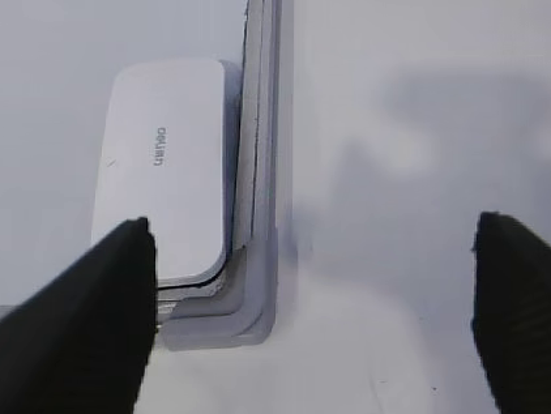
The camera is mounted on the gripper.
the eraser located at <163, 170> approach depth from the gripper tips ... 186 mm
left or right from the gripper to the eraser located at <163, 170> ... left
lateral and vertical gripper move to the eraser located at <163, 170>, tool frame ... 71 mm to the left / 82 mm down
